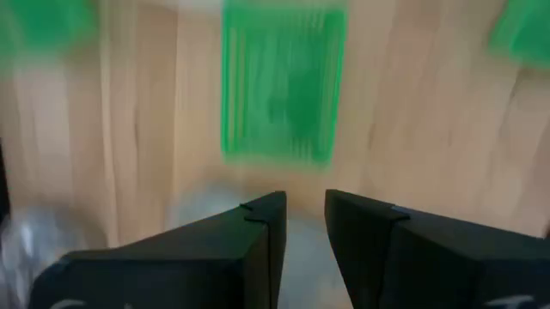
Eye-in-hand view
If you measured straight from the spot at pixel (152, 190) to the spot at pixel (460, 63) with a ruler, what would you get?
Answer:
36.9 cm.
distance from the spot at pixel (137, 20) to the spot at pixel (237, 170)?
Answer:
19.2 cm.
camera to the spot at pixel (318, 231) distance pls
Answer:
33.5 cm.
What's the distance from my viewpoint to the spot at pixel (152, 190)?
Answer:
34.1 cm.
